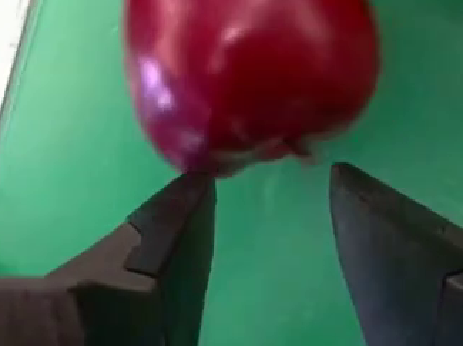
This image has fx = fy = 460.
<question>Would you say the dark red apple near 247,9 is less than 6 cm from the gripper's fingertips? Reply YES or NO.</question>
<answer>YES.</answer>
